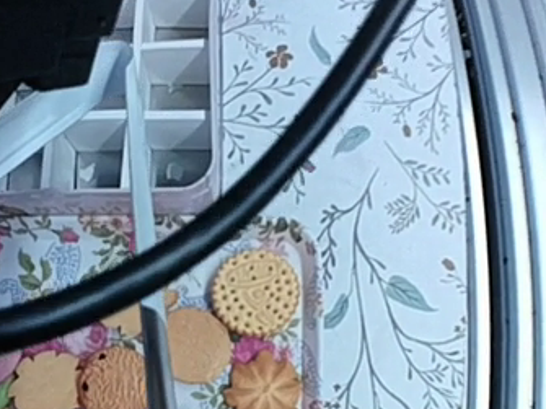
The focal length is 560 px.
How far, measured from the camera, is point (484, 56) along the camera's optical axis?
1.234 ft

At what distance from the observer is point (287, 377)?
0.938 ft

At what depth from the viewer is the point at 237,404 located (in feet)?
0.93

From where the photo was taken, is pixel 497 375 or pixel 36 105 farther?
pixel 497 375

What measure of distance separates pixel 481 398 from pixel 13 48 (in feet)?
1.03

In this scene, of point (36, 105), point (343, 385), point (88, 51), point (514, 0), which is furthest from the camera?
point (514, 0)

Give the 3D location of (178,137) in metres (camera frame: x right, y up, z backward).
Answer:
(-0.050, 0.036, -0.294)

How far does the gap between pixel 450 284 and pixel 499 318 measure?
0.143 ft

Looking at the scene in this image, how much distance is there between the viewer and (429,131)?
349 mm

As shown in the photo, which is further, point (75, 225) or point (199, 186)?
point (75, 225)

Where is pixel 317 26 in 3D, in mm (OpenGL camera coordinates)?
(32, 121, -368)

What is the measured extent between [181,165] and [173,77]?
5.1 cm

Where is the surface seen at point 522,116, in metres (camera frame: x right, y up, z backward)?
(0.173, 0.061, -0.357)

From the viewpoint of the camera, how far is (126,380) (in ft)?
0.90

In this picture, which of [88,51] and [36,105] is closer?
[88,51]

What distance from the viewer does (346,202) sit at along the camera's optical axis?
1.085ft

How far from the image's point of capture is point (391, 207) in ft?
1.09

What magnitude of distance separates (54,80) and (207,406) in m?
0.22

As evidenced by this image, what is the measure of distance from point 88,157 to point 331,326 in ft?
0.57

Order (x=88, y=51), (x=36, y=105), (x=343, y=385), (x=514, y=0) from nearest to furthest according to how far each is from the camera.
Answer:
(x=88, y=51) < (x=36, y=105) < (x=343, y=385) < (x=514, y=0)

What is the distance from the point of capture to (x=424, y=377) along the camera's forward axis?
0.30 m

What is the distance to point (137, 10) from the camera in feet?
1.00

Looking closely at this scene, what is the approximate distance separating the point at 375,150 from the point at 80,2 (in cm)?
26.0
